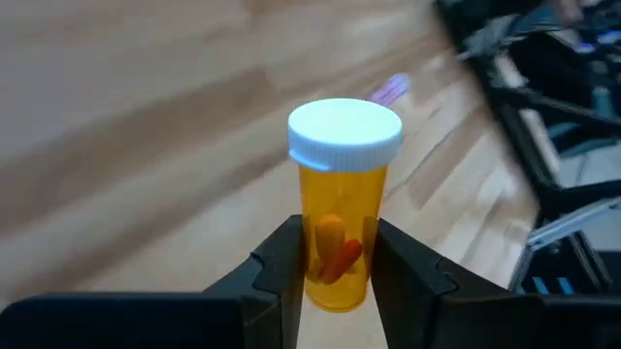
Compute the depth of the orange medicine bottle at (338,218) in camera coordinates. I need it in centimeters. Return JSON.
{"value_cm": 8.2}
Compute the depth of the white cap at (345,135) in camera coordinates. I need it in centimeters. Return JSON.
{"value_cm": 7.3}
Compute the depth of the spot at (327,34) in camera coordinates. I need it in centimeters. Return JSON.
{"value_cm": 35.4}
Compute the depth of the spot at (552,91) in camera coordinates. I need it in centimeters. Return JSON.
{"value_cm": 159.1}
